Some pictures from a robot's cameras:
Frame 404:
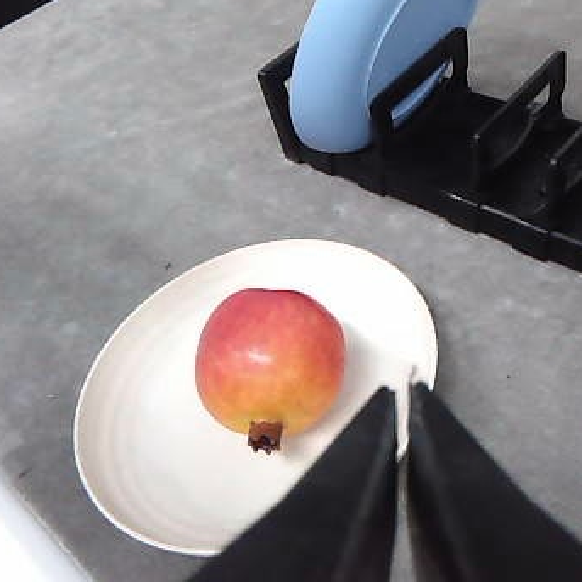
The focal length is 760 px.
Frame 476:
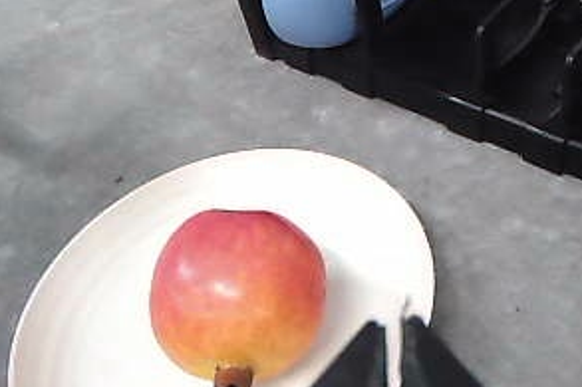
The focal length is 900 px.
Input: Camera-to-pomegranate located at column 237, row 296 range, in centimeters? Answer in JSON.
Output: {"value_cm": 38.3}
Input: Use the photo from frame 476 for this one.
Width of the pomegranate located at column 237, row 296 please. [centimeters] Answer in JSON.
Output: {"value_cm": 7.9}
